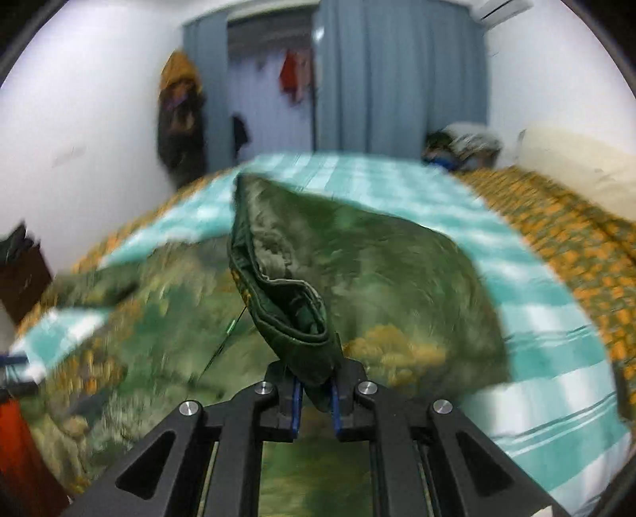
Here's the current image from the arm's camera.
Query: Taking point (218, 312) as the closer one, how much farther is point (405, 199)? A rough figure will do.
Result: Approximately 50 centimeters.
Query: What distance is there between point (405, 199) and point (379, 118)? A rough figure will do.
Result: The distance is about 146 centimeters.
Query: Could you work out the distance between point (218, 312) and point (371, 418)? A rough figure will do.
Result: I get 31 centimeters.
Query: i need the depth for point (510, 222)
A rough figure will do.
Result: Its depth is about 67 centimeters.
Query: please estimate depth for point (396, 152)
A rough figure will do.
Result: It's roughly 191 centimeters from the lens.
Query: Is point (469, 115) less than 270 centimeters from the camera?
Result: yes
